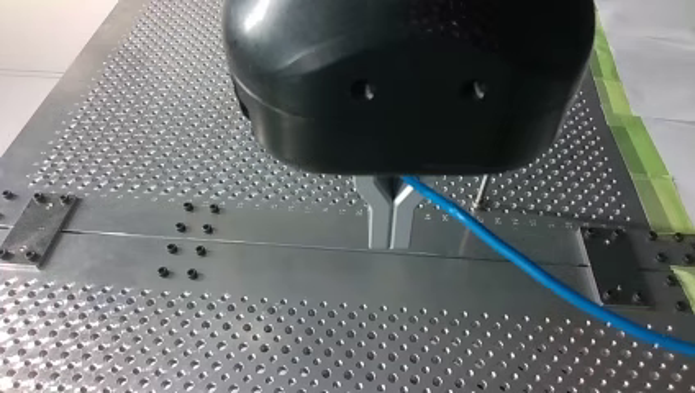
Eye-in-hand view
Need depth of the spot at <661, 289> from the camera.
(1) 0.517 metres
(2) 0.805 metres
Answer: 1
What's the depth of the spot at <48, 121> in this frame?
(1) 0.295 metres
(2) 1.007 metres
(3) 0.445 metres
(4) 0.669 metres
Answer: 4
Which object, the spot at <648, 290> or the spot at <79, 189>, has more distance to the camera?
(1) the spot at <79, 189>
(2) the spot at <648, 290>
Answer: 1
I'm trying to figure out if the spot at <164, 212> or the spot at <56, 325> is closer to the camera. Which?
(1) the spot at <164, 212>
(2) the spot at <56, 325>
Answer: 2
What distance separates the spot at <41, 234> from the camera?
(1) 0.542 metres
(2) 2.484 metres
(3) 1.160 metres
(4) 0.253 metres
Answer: 1
